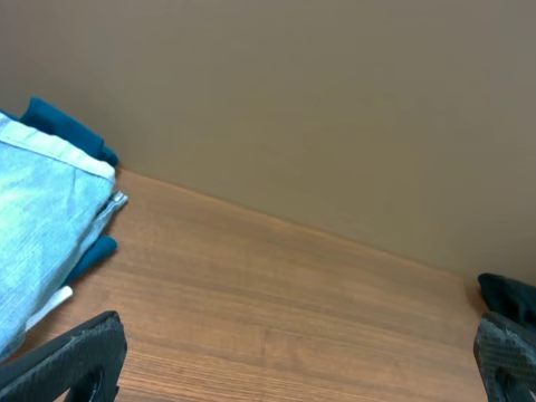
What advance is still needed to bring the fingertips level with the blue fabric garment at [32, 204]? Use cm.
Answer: 26.6 centimeters
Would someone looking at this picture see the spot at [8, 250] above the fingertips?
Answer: yes
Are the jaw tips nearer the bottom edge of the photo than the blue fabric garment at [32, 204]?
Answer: yes
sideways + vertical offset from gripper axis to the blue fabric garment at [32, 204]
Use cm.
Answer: 28.5 centimeters left, 9.6 centimeters down
